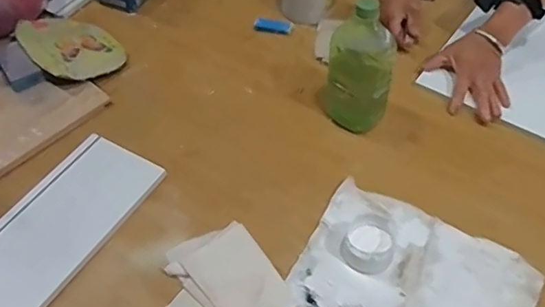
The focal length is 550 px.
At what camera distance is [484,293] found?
2.158 ft

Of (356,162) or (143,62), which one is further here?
(143,62)

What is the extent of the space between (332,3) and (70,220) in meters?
0.611

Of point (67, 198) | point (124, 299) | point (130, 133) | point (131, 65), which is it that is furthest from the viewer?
point (131, 65)

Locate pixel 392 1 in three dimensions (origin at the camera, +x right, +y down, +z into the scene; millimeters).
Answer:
(213, -270, 973)

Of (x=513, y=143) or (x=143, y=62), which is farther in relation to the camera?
(x=143, y=62)

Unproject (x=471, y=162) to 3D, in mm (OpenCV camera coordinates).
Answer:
(302, 14, 839)

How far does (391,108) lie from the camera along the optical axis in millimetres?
899

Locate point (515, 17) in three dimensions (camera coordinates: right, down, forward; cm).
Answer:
(38.1, -21.4, 86.6)

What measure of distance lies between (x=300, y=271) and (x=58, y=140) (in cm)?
43.8

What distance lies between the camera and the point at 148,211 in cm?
77.0

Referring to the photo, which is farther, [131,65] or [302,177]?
[131,65]

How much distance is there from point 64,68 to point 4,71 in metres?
0.103

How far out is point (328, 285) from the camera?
691 millimetres

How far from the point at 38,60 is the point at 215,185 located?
39.9cm

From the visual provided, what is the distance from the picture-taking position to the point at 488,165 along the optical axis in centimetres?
83.3

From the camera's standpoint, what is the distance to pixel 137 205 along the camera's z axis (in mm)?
775

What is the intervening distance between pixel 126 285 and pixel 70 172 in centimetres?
20.9

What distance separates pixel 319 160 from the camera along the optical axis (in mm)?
843

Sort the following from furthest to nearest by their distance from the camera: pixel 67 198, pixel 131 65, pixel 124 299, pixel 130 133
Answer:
pixel 131 65 → pixel 130 133 → pixel 67 198 → pixel 124 299

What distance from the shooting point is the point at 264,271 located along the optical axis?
2.273 feet

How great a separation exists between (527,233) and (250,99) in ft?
1.508
